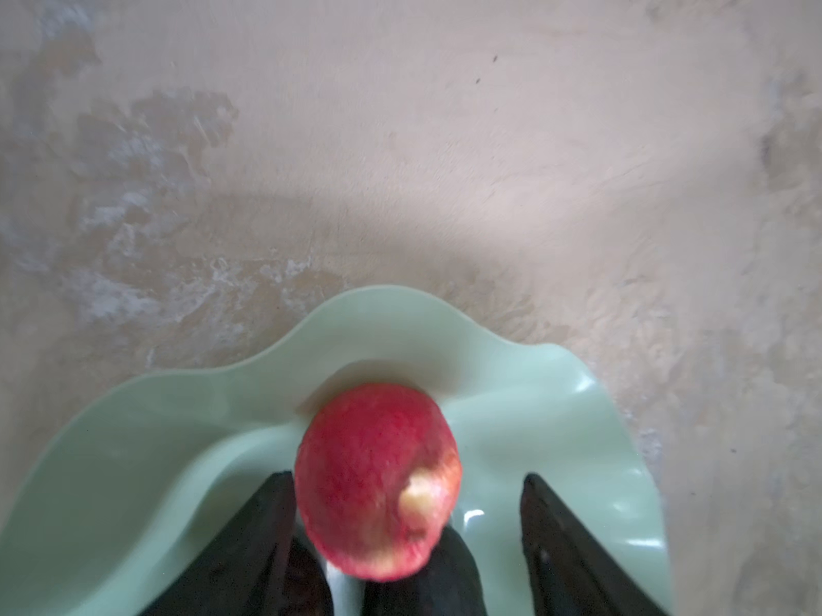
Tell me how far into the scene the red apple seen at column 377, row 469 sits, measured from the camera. 10cm
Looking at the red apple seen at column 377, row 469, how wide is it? 5cm
